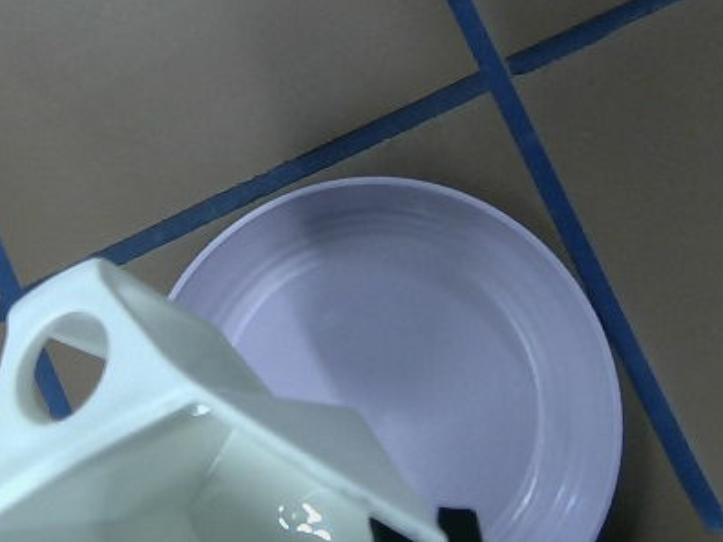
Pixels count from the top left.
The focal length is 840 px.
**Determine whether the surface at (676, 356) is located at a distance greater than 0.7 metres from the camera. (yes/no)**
no

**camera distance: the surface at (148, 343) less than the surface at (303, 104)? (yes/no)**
yes

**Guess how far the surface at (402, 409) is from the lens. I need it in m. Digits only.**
0.369

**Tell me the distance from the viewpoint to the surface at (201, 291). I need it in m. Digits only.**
0.364

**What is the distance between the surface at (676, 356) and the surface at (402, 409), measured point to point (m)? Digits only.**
0.120

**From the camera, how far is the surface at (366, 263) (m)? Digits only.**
0.370

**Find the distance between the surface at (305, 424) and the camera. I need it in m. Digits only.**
0.172

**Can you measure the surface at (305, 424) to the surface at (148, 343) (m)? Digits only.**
0.035

